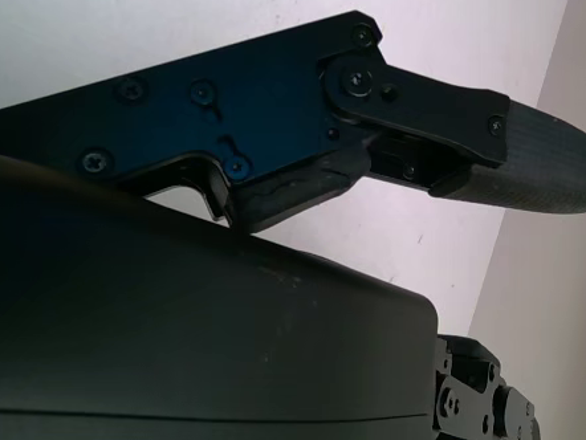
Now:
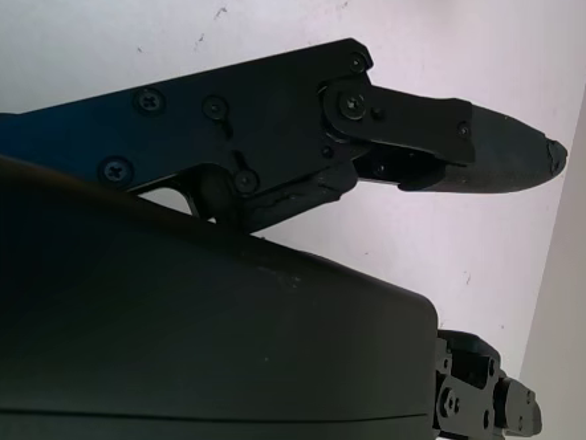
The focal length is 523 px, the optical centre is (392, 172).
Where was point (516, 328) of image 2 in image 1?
[471, 289]
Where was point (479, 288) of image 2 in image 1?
[434, 248]
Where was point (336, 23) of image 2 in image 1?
out of view
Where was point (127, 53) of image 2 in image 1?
out of view
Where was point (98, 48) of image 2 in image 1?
out of view
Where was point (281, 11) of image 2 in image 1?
out of view
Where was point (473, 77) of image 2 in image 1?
[436, 43]
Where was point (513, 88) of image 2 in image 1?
[477, 56]
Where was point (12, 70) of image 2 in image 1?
out of view
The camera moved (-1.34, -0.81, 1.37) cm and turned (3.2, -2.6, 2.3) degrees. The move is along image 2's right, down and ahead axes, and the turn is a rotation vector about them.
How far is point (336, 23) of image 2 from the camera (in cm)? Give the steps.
Match in image 1: out of view, so can't triangulate
Depth by eye ~ 27.4 cm
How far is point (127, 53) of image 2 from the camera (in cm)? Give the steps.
Match in image 1: out of view, so can't triangulate
Depth by eye ~ 18.1 cm
